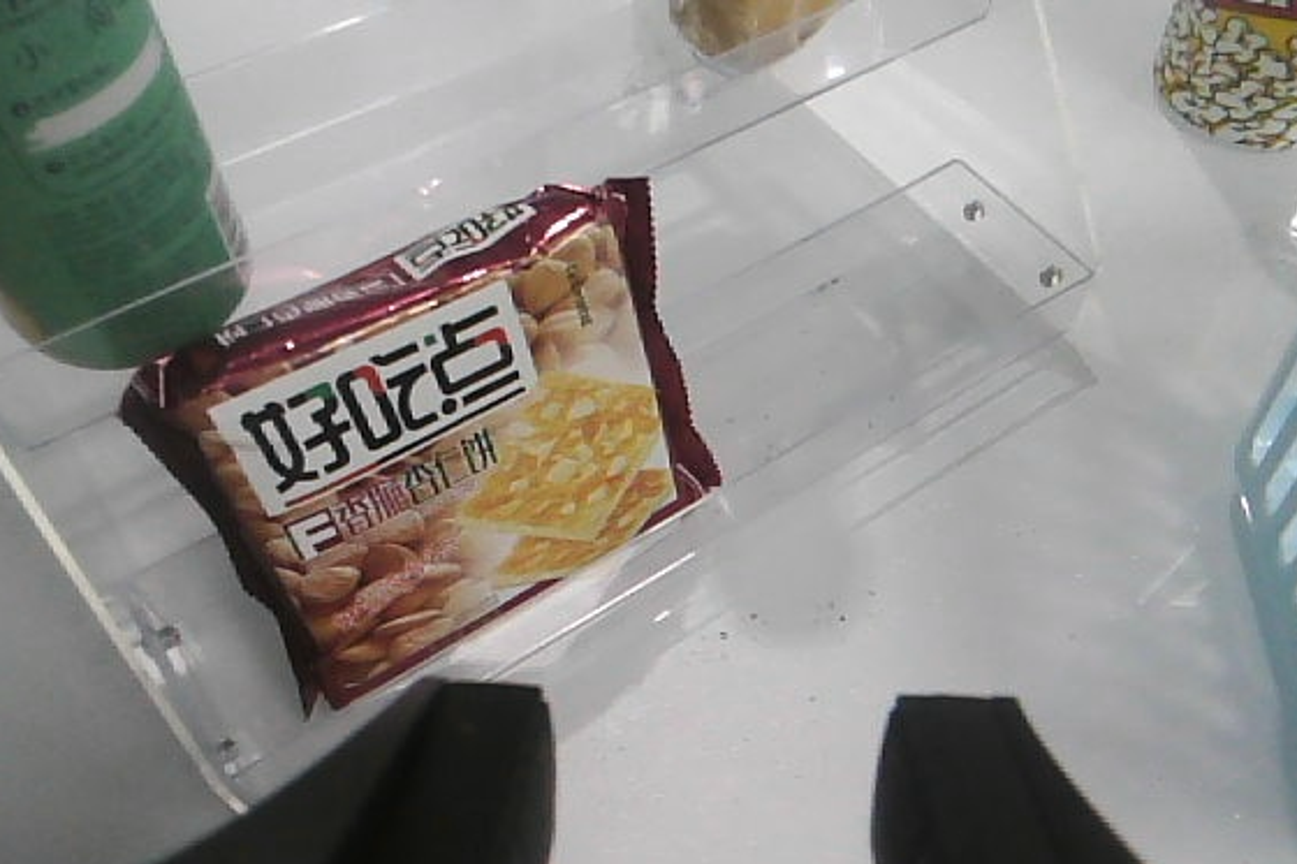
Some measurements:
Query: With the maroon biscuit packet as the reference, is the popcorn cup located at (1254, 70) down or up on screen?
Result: up
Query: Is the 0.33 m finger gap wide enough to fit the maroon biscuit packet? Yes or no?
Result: Yes
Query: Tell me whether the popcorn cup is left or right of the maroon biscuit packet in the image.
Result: right
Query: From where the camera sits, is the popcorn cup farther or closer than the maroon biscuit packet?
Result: farther
